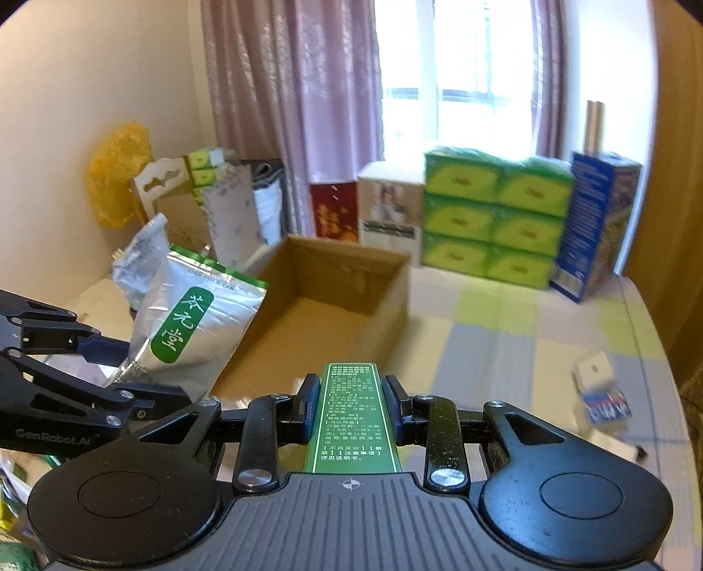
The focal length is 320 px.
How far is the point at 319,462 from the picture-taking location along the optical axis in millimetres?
78

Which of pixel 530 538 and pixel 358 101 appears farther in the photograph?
pixel 358 101

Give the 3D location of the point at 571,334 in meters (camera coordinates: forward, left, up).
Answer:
(0.472, -0.382, -0.054)

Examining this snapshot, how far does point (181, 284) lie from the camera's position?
196mm

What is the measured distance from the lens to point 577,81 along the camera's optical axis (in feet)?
2.564

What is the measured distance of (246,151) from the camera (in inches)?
68.09

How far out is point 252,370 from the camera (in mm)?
464

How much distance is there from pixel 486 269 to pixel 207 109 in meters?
1.909

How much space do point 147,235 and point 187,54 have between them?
4.523ft

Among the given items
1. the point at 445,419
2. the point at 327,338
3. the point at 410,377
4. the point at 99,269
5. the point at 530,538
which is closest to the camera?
the point at 530,538

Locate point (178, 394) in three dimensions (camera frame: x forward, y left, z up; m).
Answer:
(0.154, 0.092, -0.049)

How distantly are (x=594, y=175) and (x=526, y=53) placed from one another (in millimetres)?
1170

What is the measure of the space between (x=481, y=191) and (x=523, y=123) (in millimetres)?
1137

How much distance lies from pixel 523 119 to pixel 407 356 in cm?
139.6

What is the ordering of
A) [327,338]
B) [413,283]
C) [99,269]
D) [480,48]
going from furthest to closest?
[99,269] > [480,48] > [413,283] > [327,338]

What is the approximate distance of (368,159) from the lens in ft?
4.945

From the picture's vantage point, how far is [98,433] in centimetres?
9.2

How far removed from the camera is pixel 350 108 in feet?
4.429

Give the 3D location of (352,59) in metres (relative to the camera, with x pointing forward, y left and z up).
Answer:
(1.188, -0.010, 1.104)

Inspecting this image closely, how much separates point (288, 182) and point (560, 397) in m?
1.587

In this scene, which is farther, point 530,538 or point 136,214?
point 136,214

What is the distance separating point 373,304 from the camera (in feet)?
1.749

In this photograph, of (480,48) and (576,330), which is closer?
(576,330)
